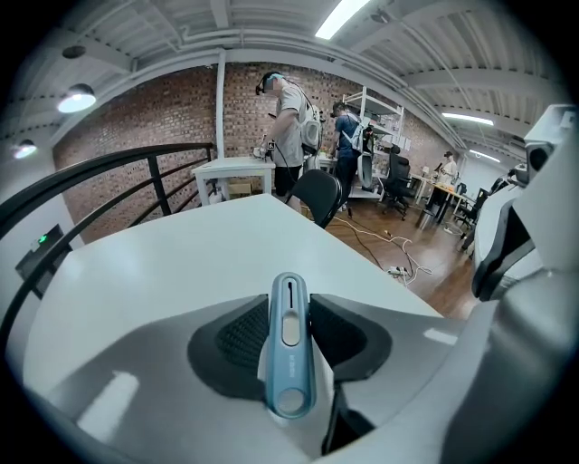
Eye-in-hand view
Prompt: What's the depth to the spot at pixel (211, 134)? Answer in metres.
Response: 1.9 m

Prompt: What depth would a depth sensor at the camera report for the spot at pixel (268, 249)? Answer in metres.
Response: 0.2 m

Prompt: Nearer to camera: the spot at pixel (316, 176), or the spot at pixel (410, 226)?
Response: The spot at pixel (316, 176)

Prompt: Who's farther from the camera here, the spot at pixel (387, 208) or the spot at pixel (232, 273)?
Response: The spot at pixel (387, 208)

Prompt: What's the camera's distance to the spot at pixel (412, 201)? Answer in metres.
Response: 3.0 m

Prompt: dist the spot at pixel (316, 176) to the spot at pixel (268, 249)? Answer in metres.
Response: 0.6 m

